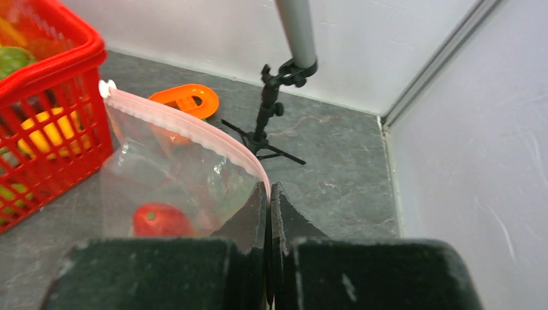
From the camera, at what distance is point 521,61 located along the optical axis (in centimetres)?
39.4

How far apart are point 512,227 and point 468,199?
77 mm

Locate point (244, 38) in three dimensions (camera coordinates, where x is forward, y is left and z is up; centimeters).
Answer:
(59.2, 6.0, 25.0)

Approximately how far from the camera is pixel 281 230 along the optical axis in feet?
0.27

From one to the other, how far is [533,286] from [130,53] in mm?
789

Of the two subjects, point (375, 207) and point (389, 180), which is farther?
point (389, 180)

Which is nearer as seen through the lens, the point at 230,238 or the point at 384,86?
the point at 230,238

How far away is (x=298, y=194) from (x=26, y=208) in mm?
412

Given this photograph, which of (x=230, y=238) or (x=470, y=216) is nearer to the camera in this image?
(x=230, y=238)

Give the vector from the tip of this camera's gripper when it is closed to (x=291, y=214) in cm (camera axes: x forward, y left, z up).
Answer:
(-5.2, -0.8, -0.4)

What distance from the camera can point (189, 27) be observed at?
1.926 ft

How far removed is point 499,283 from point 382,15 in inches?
18.30

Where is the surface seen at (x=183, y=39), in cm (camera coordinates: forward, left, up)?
(61.1, 19.5, 25.5)

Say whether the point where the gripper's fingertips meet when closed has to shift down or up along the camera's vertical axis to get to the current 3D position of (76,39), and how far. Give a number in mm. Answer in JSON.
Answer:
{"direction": "up", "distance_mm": 147}

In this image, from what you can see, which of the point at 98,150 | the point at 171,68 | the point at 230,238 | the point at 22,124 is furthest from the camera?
the point at 171,68

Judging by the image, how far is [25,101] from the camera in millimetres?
269

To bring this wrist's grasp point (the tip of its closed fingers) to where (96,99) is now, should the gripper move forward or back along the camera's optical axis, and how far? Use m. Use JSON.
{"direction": "forward", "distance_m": 0.196}

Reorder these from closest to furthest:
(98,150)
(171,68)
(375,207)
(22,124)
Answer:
(22,124), (98,150), (375,207), (171,68)

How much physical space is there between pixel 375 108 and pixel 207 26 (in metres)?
0.44

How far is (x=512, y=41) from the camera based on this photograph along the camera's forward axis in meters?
0.41

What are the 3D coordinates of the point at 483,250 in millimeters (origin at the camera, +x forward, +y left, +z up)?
(387, -295, -133)

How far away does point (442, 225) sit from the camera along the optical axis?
46.9 centimetres

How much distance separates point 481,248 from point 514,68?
0.26 m

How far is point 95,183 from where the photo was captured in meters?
0.45

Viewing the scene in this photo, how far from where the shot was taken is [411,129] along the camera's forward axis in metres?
0.62

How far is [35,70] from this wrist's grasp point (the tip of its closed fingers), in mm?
255

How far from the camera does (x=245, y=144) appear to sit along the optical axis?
52.3 cm
